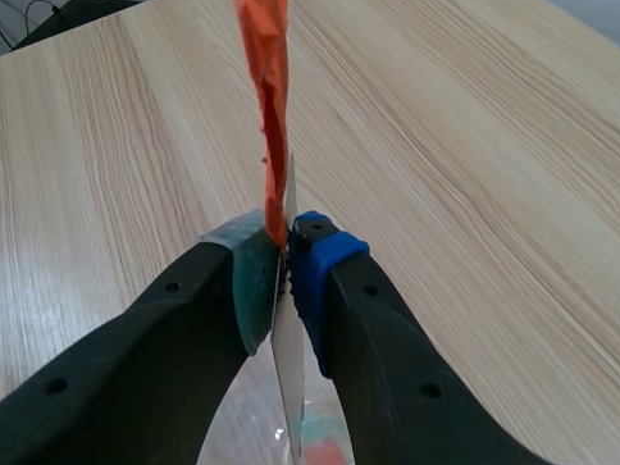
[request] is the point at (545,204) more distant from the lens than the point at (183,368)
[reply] Yes.
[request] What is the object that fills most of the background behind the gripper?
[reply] It is a flat surface with a light wood grain, such as a tabletop.
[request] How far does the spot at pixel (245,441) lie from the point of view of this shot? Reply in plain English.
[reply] The z-distance from the camera to the spot at pixel (245,441) is 30.2 cm.
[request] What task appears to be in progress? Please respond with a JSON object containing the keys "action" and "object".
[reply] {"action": "gripping", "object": "thin item with an orange upper part and a pale, flat lower part"}
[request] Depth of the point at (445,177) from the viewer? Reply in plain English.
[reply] The distance between the lens and the point at (445,177) is 39.0 cm.
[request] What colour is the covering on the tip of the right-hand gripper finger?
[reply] The covering on the tip of the right-hand gripper finger is blue.
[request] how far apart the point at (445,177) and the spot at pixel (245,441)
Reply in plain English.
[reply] distance from the point at (445,177) to the spot at pixel (245,441) is roughly 23.8 cm
